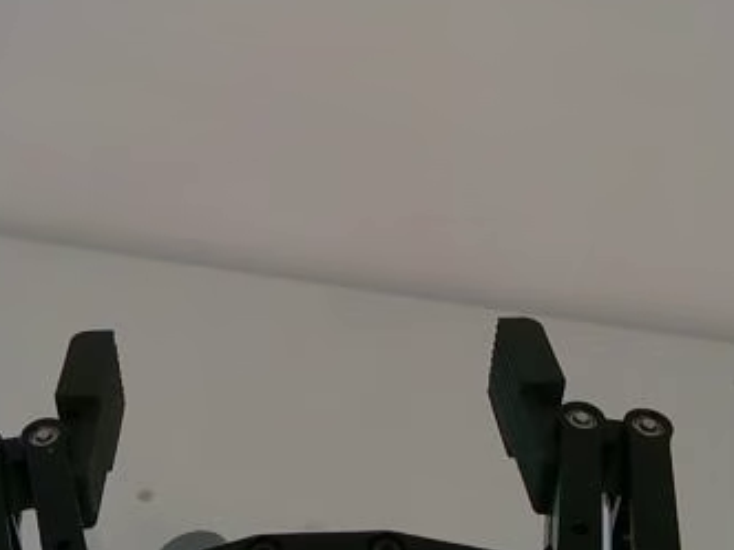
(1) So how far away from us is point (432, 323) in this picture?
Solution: 0.48 meters
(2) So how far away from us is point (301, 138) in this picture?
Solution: 0.46 meters
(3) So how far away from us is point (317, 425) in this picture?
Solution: 0.41 meters
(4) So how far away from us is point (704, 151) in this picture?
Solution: 0.44 meters
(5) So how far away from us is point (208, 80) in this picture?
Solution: 0.45 meters
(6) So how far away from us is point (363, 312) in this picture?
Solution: 0.49 meters
